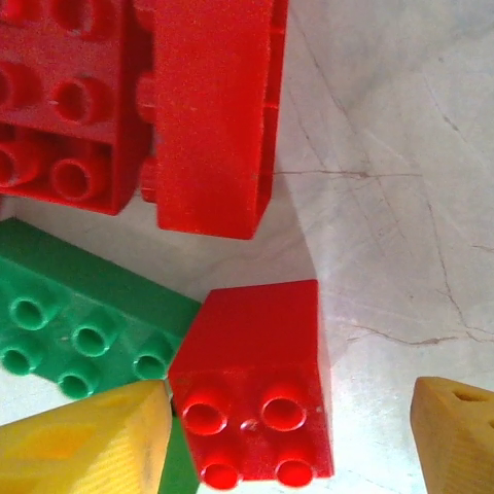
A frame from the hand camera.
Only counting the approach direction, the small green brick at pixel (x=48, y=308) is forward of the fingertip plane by 1.3 centimeters.
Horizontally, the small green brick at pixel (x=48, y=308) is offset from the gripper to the left.
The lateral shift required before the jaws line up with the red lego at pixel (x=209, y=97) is 1.4 centimeters to the left.
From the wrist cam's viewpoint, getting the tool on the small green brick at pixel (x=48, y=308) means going up.
